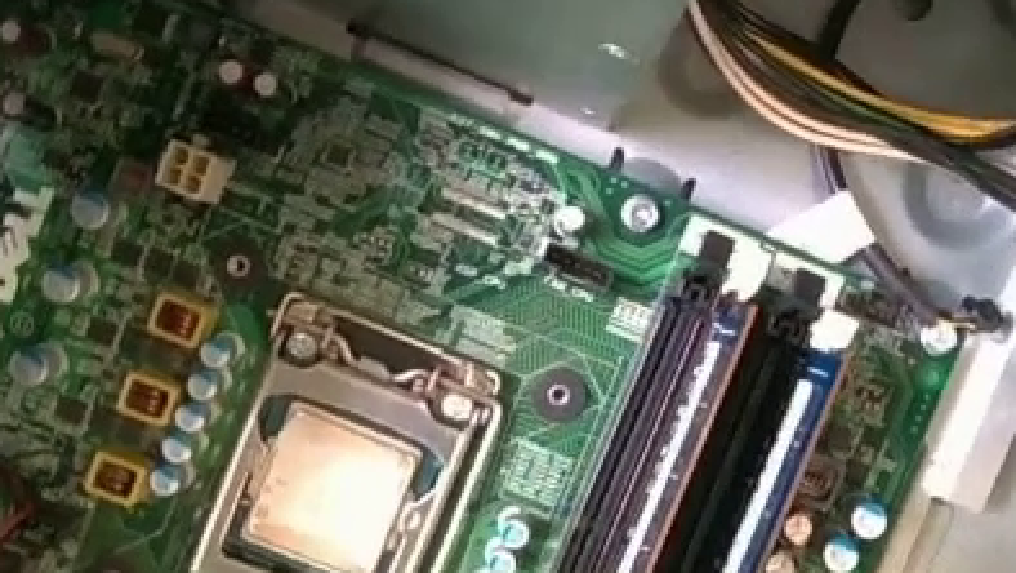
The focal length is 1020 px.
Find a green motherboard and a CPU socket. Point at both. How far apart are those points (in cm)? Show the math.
Green motherboard: at (163, 243), depth ~ 22.0 cm
CPU socket: at (370, 429), depth ~ 21.9 cm
Offset across the image ~ 6.0 cm
Depth offset = 22.0 - 21.9 = 0.1 cm
Distance = sqrt(offset across the image**2 + depth offset**2) = sqrt(6.0**2 + 0.1**2) = 6.0 cm
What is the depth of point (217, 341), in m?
0.216
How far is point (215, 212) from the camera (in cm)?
22.0
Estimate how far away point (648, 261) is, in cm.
22.5
